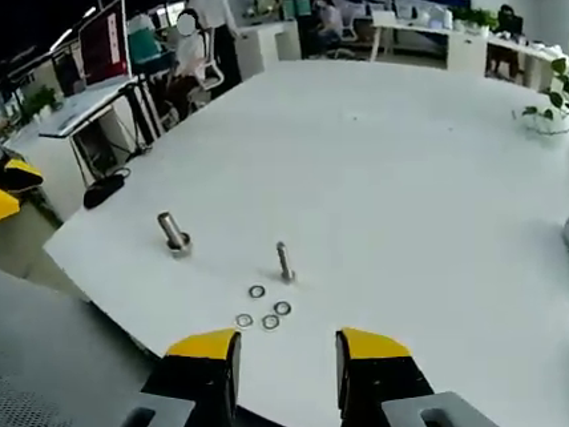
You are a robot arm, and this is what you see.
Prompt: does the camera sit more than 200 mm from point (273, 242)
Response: yep

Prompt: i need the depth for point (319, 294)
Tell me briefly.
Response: In this image, the depth of point (319, 294) is roughly 297 mm.

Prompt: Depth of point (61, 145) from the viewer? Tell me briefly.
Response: Point (61, 145) sits 1604 mm from the camera.

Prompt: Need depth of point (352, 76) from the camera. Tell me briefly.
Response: In this image, the depth of point (352, 76) is roughly 856 mm.

